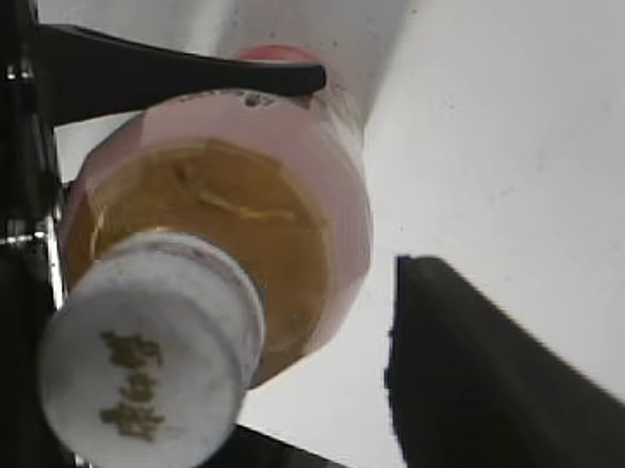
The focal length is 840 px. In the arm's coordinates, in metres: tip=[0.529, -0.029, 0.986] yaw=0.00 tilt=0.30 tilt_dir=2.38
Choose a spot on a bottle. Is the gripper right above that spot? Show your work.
Bottle: at (228, 212)
Going straight down, the gripper lands at: (207, 322)
Offset right in the image ≈ -0.001 m
Offset up in the image ≈ 0.009 m
Image right, in the arm's axes = (cos(yaw), sin(yaw)) = (cos(0.00), sin(0.00)) = (1.000, 0.000)
Image up, in the arm's axes = (-sin(yaw), cos(yaw)) = (0.000, 1.000)
Move = offset right × image right + offset up × image up = -0.001 × (1.000, 0.000) + 0.009 × (0.000, 1.000) = (-0.001, 0.009) m
Goal = tip + move = (0.529, -0.029) + (-0.001, 0.009) = (0.528, -0.020) m
Length of the move = √((-0.001)² + 0.009²) = 0.009 m
Lined up (within 0.02 m)? 0.009 < 0.02, so yes
